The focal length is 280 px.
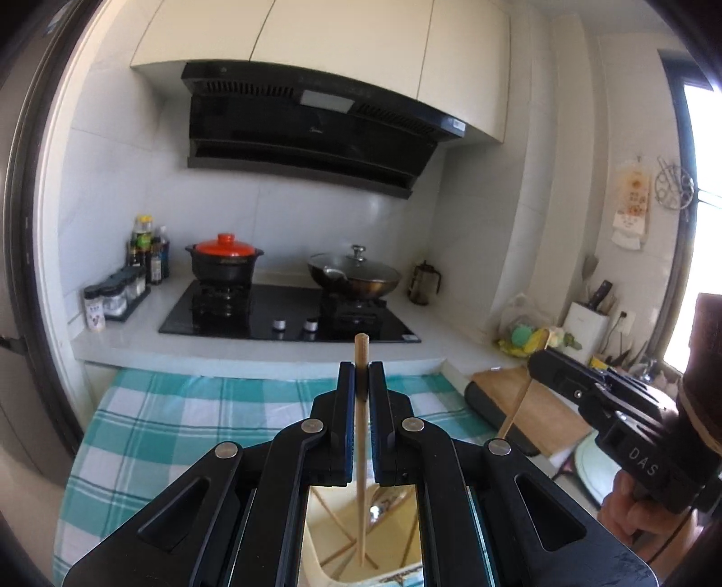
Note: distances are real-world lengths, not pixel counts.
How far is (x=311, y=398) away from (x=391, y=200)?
2.975 ft

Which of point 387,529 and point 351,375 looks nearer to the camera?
point 351,375

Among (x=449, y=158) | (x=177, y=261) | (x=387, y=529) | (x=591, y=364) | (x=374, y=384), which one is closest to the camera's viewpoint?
(x=374, y=384)

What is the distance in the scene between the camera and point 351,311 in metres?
0.889

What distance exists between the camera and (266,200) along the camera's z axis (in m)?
1.004

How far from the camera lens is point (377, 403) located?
88 mm

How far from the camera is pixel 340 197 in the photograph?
1093 millimetres

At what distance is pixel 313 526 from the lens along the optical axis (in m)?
0.241

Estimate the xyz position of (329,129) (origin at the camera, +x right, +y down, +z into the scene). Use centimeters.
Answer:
(-9.9, -57.0, 81.4)

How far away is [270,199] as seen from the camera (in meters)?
1.007

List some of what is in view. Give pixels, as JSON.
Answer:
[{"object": "cream utensil holder", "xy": [386, 547]}]

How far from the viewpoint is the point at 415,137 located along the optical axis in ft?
2.889

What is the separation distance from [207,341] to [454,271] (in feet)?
3.042

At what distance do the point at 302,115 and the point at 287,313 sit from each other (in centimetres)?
65.0

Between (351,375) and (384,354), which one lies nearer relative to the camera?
(351,375)

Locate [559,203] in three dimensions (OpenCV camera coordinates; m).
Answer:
(0.730, -0.347, 0.781)

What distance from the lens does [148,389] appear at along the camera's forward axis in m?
0.453

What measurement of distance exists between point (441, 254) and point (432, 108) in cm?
63.1
